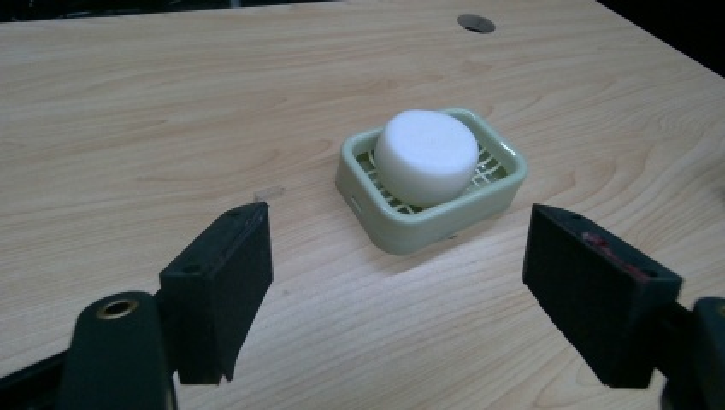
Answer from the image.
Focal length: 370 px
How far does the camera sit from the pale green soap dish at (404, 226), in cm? 22.3 cm.
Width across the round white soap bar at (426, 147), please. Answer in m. 0.064 m.
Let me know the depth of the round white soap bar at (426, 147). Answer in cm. 23.3 cm.
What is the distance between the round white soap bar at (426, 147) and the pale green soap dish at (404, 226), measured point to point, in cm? 5.2 cm.
